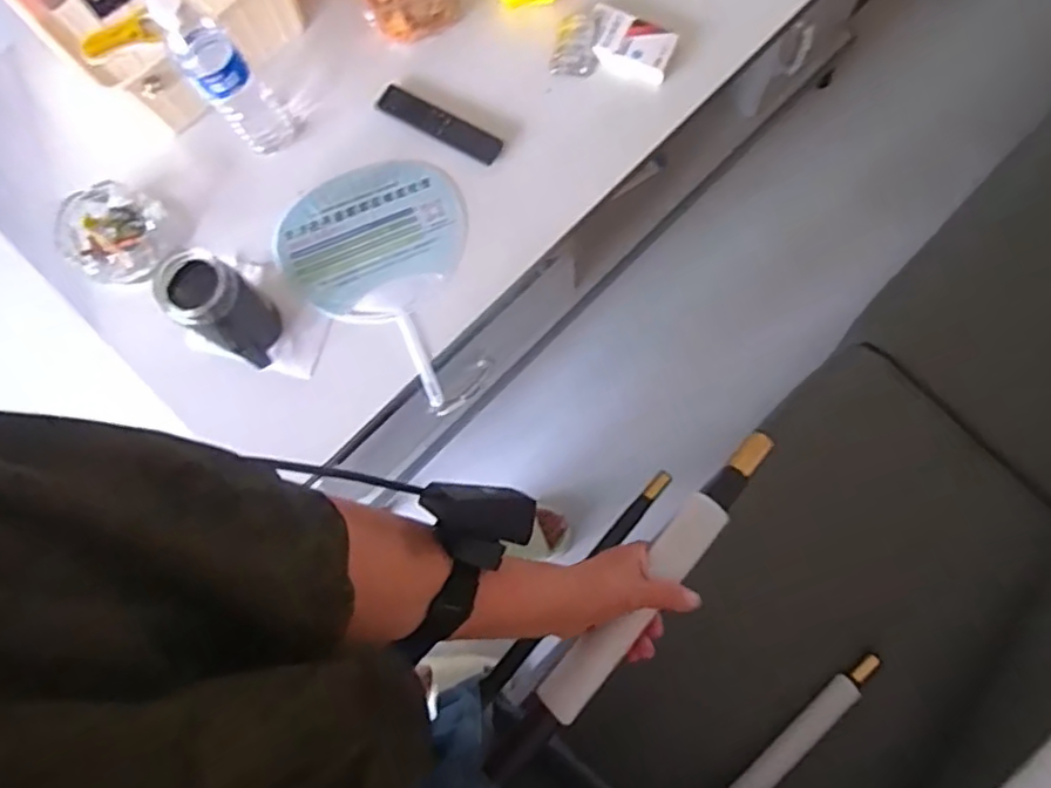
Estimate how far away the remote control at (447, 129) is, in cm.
84.3
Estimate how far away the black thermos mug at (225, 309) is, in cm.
74.0
